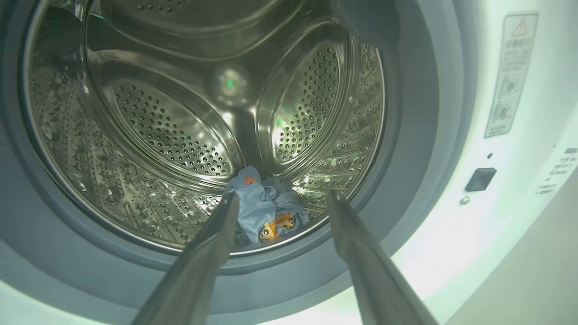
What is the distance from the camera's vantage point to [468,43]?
10.0cm

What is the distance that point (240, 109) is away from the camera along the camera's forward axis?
18.35 inches

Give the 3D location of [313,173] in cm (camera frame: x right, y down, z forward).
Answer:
(5.7, 0.1, 51.8)

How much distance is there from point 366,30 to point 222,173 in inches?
17.76

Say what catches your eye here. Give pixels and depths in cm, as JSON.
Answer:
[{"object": "perforated steel drum", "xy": [171, 136], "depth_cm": 46.4}]

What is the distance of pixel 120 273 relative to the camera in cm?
19.9

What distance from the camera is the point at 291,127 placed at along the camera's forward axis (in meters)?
0.51

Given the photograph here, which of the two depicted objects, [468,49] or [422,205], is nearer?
[468,49]

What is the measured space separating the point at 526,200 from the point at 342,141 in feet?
1.08

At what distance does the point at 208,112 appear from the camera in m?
0.46

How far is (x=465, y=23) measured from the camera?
95 millimetres

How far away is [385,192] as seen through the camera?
0.665 ft

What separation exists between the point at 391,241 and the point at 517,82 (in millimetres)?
137

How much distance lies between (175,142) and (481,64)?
1.634 ft

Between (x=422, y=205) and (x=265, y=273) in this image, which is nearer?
(x=422, y=205)

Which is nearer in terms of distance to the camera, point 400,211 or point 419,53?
point 419,53

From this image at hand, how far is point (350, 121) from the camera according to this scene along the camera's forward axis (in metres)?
0.46

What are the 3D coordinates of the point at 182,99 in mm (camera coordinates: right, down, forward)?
(-213, -147, 438)
